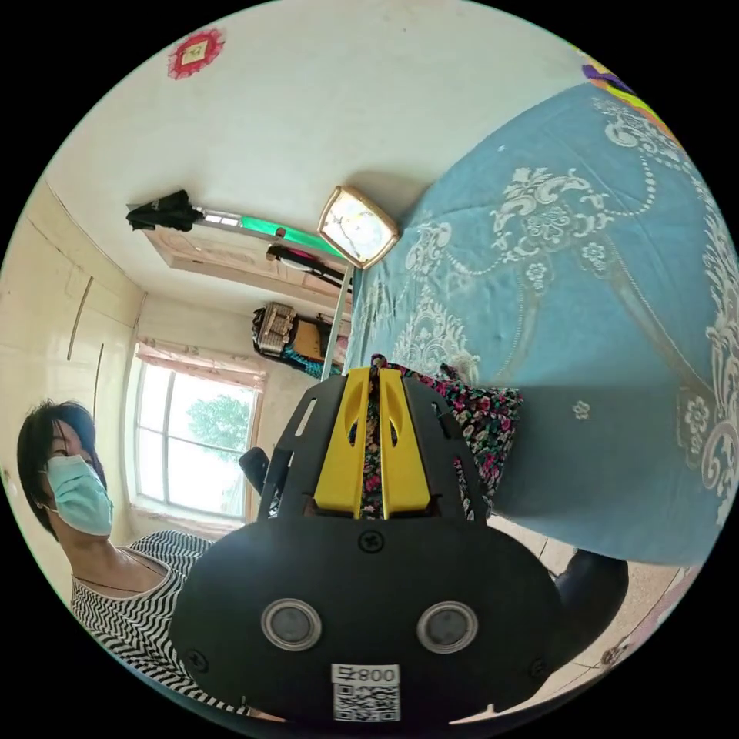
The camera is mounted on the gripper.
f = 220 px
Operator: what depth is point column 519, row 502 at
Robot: Approximately 27.3 cm
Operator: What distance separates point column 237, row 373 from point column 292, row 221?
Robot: Approximately 262.2 cm
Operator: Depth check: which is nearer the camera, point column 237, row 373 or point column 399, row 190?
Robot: Point column 399, row 190
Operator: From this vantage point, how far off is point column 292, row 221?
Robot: Approximately 106.1 cm
